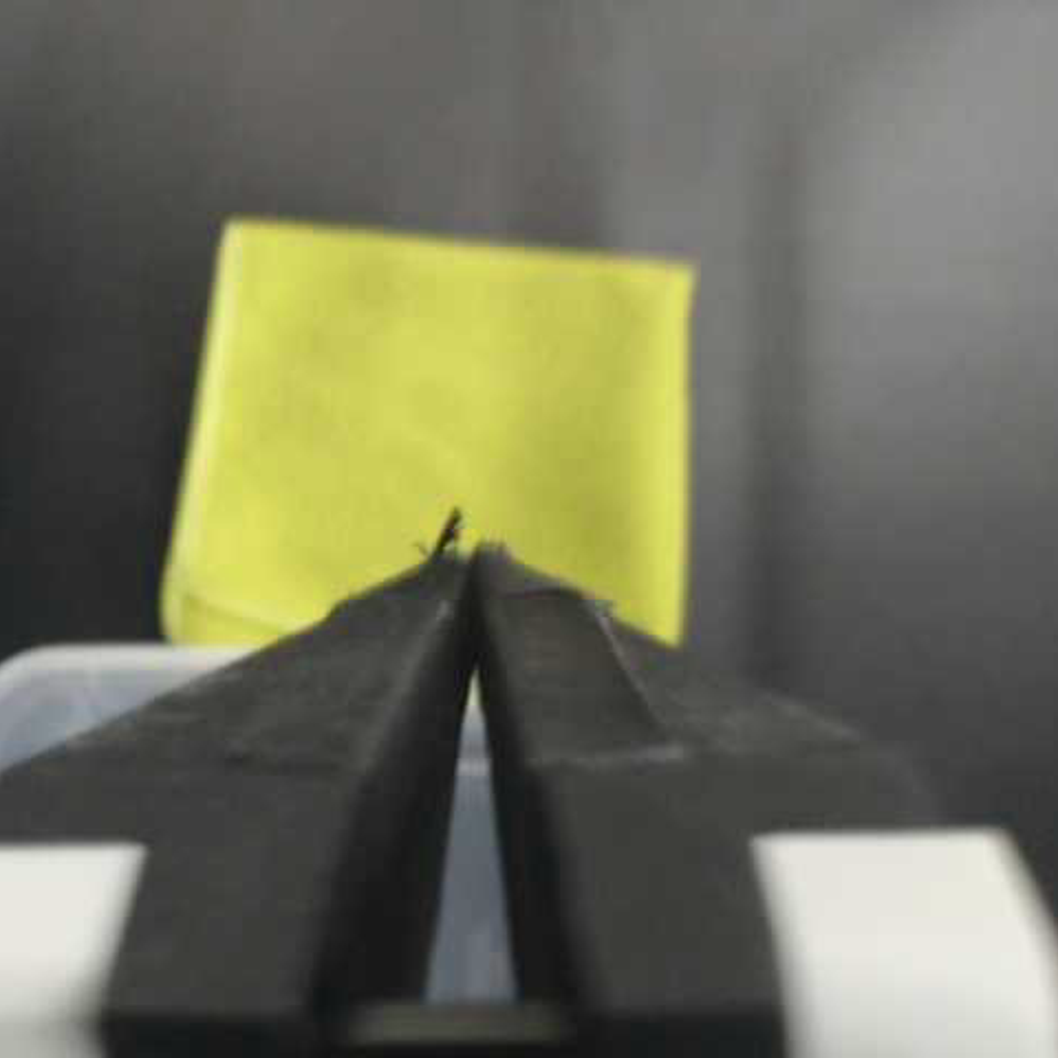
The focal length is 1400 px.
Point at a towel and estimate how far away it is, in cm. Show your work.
Pixel: (439, 422)
Opposite edges: (190, 432), (689, 440)
Size in pixels = √((689 − 190)² + (440 − 432)²) = 499 px
Real size ≈ 15.2 cm
Depth = focal length × real size / size in pixels = 1400 × 15.2 / 499 = 42.6 cm
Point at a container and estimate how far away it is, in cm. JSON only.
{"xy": [20, 706], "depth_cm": 35.4}
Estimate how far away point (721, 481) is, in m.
0.425
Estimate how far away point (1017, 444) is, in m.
0.432
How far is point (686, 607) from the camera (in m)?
0.408
